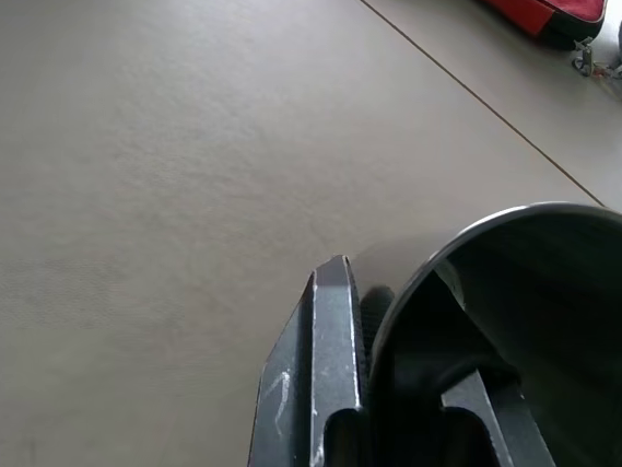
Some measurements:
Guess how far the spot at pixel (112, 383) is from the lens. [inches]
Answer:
I'd estimate 4.2 in.
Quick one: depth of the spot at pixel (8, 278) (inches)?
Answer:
The camera is 4.4 in from the spot at pixel (8, 278).
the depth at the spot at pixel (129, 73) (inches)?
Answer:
Roughly 6.5 in.
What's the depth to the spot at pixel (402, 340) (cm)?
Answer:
The depth is 6.4 cm.
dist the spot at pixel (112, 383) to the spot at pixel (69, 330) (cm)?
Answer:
Around 1.8 cm.
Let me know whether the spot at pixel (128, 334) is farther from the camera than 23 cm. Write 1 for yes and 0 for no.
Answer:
0
